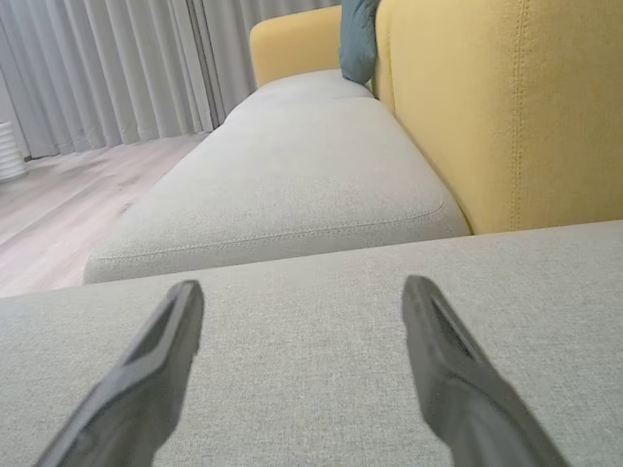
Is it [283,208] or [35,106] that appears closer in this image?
[283,208]

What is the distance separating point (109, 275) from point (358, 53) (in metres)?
1.415

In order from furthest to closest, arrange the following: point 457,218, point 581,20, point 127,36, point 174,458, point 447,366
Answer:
point 127,36 > point 457,218 > point 581,20 > point 174,458 > point 447,366

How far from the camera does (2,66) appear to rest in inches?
144.59

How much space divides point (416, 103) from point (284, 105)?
0.600 m

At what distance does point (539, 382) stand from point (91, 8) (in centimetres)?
402.0

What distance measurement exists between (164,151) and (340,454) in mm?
3270

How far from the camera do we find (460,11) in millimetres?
675

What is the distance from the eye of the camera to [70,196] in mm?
2510

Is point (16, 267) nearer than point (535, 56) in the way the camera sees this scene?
No

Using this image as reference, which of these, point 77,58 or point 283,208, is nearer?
point 283,208

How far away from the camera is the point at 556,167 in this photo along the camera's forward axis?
0.562 metres

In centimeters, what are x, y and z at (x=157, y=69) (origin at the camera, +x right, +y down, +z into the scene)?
(-113.2, -120.0, 363.8)

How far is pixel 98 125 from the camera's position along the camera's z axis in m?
3.804

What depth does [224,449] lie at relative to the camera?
0.262m

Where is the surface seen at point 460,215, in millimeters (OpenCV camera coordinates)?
(210, -25, 706)

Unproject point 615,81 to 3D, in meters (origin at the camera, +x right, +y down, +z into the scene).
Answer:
(0.313, -0.156, 0.520)

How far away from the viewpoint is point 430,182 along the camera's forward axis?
29.78 inches

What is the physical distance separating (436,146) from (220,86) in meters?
3.080

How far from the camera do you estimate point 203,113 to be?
3718mm

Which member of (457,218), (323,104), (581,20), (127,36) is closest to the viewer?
(581,20)

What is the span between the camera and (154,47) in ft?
11.777

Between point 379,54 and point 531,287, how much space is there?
1527 millimetres
